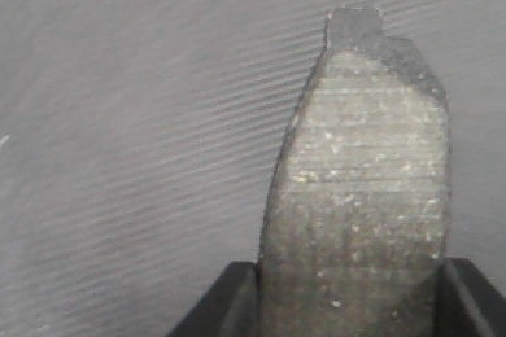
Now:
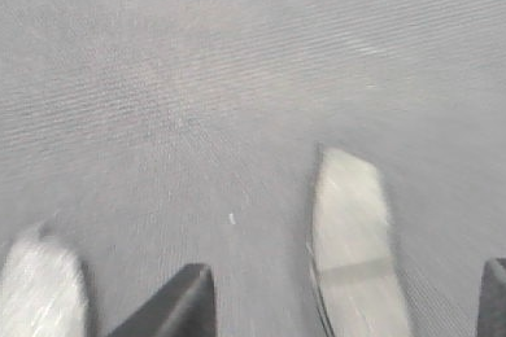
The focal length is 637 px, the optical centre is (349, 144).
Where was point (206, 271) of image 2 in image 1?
moved
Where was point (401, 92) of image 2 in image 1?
out of view
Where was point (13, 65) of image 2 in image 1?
out of view
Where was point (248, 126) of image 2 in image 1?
out of view
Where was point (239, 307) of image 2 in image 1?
[16, 293]
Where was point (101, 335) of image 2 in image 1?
out of view
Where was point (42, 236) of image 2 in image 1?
out of view
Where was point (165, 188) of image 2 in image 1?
out of view
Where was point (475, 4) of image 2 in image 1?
out of view
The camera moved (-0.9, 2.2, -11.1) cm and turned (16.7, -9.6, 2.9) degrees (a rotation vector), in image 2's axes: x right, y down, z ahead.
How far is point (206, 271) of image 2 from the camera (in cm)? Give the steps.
Same point in image 1: it moved, so can't triangulate
Estimated depth ≈ 11.4 cm
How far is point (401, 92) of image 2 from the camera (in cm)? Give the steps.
Same point in image 1: out of view, so can't triangulate
Estimated depth ≈ 32.2 cm
